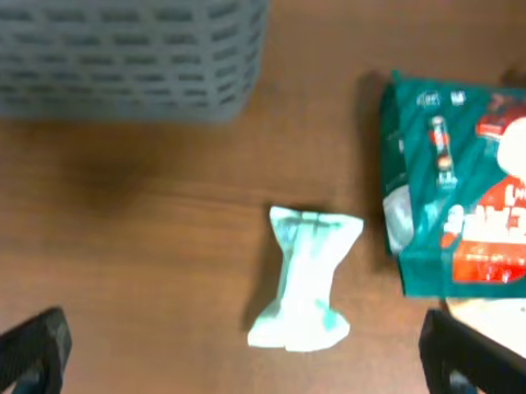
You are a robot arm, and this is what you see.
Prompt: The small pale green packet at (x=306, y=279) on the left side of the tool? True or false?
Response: False

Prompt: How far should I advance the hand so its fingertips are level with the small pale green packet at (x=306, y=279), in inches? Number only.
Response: 6.8

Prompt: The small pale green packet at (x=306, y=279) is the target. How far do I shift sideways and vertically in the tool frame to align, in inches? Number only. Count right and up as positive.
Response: 2.0, -4.6

